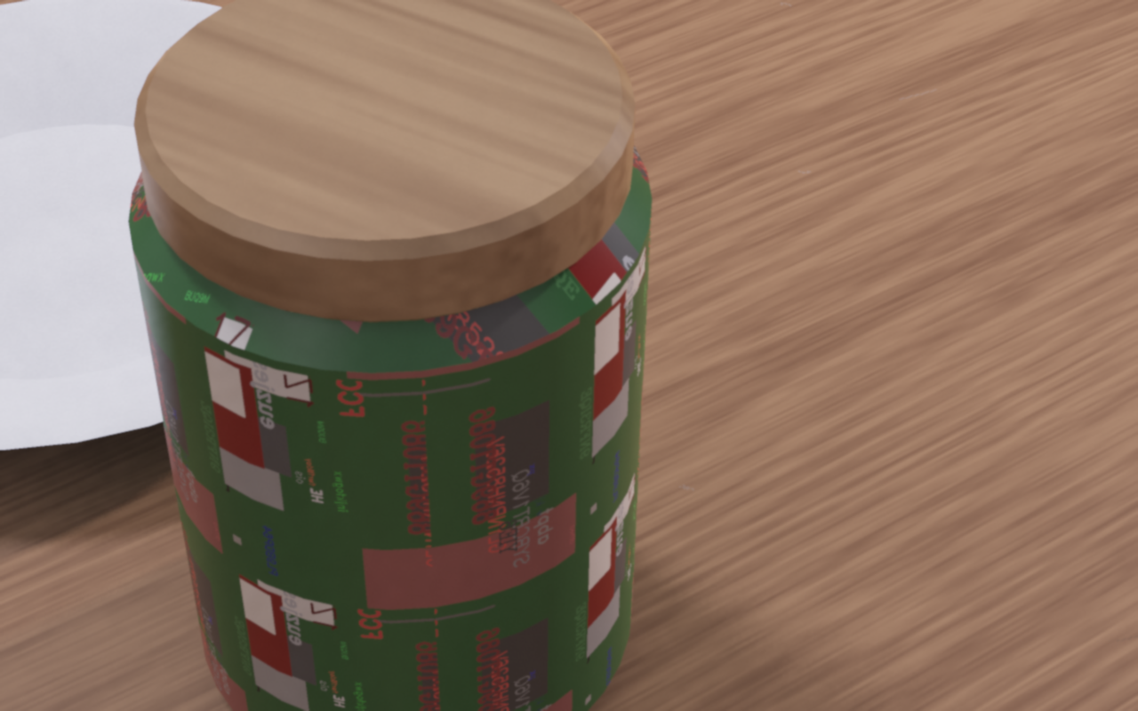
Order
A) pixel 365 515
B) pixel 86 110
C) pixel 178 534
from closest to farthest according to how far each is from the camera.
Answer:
1. pixel 365 515
2. pixel 178 534
3. pixel 86 110

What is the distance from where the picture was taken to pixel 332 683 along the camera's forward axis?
330 mm

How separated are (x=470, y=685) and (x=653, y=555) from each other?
0.073 m

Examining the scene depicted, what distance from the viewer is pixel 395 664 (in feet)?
1.064

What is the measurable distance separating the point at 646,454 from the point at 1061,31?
201 millimetres

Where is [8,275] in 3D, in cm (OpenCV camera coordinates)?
(-12.8, -1.8, 45.0)

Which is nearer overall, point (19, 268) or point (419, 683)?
point (419, 683)

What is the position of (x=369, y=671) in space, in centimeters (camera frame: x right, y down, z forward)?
(-3.3, 5.2, 32.6)

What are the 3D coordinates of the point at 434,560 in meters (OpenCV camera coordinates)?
(-0.021, 0.032, 0.308)

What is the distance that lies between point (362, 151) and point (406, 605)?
75mm

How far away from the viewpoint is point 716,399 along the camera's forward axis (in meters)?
0.428

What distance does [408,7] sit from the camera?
314 mm

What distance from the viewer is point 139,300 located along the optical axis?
17.49 inches

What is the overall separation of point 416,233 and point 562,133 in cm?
3.1

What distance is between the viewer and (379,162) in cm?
28.4

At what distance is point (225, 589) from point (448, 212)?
9.0 cm

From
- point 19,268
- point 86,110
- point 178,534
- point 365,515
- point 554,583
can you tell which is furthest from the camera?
point 86,110

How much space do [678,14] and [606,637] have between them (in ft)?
0.786

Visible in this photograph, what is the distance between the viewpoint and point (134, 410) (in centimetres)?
40.0

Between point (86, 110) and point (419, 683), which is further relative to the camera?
point (86, 110)

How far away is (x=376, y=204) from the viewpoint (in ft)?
0.907

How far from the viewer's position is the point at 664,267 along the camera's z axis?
461 mm

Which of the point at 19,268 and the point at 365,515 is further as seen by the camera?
the point at 19,268
